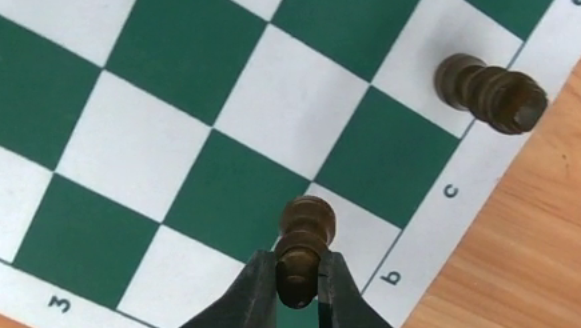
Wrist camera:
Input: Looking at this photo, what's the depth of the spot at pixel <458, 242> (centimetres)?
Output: 20.1
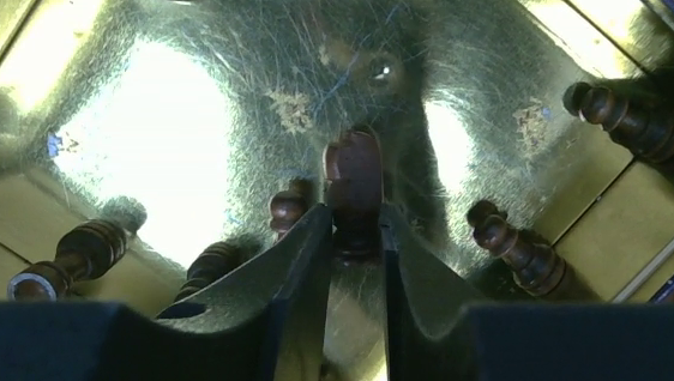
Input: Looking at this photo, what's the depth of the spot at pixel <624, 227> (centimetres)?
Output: 14.0
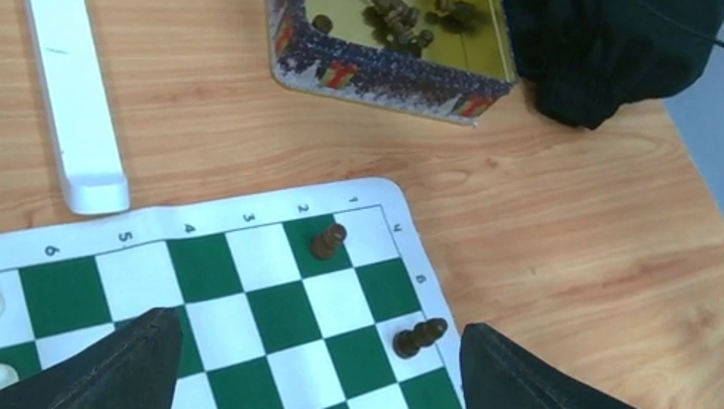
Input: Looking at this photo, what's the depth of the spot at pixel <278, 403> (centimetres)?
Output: 33.0
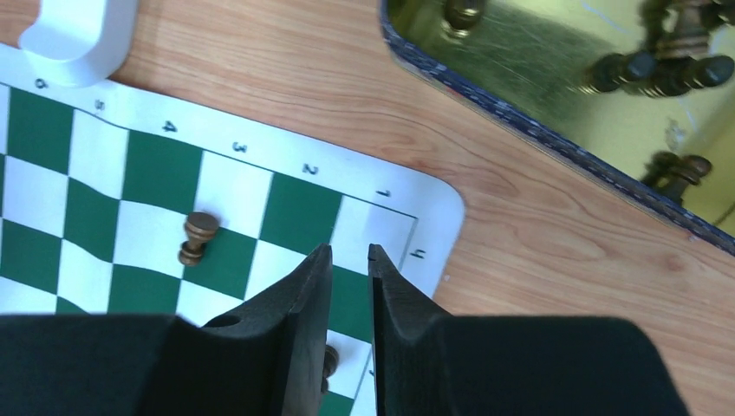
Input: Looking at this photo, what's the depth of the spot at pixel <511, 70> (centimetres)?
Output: 16.3
